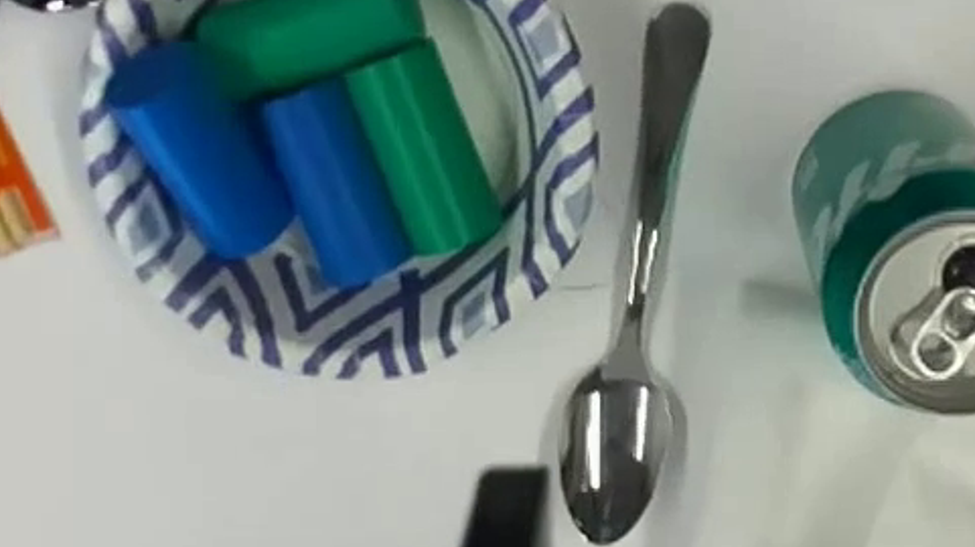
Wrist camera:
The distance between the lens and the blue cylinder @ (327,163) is 0.440 m.
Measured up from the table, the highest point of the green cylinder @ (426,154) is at 0.035 m.
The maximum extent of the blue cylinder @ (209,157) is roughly 0.065 m.
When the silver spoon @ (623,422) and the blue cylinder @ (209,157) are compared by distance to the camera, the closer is the blue cylinder.
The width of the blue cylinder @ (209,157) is 0.033 m.
